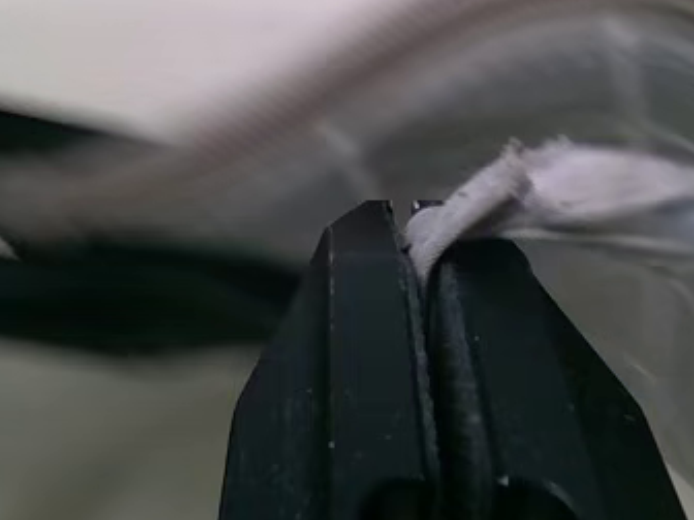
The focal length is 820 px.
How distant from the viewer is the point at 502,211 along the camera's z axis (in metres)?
0.077

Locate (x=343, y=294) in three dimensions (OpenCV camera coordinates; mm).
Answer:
(0, 3, 71)

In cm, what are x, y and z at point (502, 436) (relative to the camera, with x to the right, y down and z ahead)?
(1.2, 1.3, 6.3)

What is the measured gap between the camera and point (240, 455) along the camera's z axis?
64 mm

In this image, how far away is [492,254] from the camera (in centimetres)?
7.5

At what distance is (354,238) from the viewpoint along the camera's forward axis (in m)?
0.077

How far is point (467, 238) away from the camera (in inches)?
3.03

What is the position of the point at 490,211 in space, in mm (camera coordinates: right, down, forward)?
(13, -5, 77)

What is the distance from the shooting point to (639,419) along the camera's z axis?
0.217 feet

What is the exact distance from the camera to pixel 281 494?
61mm

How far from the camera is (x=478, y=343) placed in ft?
0.225

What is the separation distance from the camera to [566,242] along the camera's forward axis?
7.8cm
